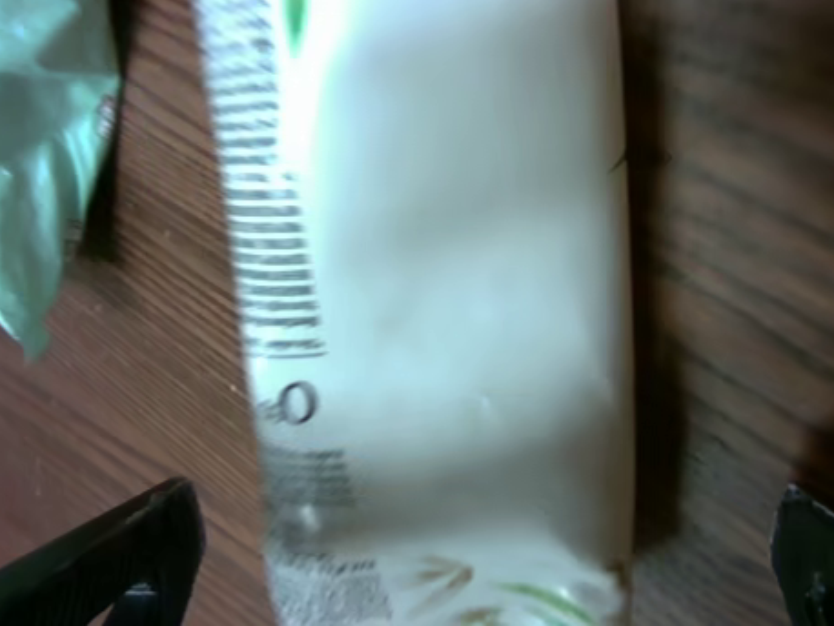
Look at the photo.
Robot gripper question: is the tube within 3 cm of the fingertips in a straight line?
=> no
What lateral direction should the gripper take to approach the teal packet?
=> left
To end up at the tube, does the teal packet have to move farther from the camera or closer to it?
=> closer
